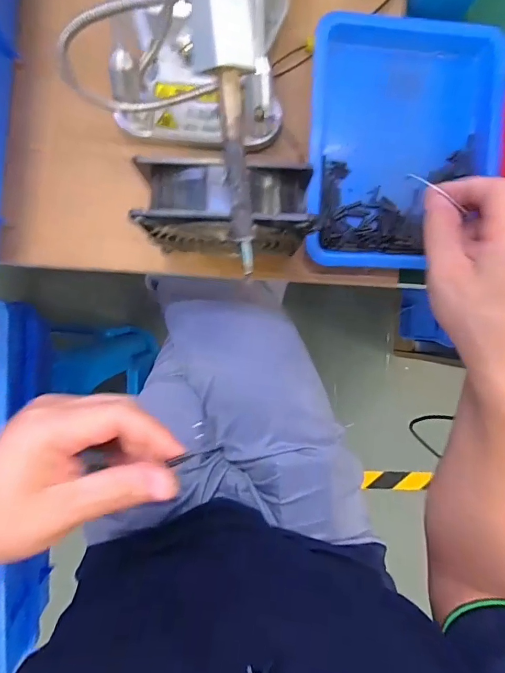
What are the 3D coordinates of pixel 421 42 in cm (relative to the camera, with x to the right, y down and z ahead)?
(15.1, -26.2, 33.1)

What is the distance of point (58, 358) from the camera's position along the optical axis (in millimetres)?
767

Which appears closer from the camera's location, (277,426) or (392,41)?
(392,41)

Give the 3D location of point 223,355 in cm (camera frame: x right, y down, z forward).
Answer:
(-2.9, 1.7, 46.3)

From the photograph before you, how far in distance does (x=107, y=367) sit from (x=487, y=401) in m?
0.721

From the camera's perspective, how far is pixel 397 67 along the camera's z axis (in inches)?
13.44

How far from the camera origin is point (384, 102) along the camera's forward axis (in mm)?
356

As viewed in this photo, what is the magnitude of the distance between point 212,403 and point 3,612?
31.8cm

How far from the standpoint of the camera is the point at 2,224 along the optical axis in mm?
365

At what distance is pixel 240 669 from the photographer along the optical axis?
26.2cm

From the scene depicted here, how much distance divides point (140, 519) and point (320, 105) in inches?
17.87

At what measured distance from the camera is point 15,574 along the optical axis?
55.7cm

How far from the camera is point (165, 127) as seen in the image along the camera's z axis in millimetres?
359

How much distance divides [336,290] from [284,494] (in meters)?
0.744

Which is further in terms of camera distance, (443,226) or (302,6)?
(302,6)

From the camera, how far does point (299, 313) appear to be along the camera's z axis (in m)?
1.146

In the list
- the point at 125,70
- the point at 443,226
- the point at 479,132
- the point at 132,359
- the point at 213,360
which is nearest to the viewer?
the point at 443,226

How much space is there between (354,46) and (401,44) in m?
0.045

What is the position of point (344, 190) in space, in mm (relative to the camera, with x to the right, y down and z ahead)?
(89, -141, 380)

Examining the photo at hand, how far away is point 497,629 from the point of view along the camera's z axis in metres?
0.302

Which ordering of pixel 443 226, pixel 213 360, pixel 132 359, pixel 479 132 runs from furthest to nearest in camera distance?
1. pixel 132 359
2. pixel 213 360
3. pixel 479 132
4. pixel 443 226

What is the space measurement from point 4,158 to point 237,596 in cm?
41.4
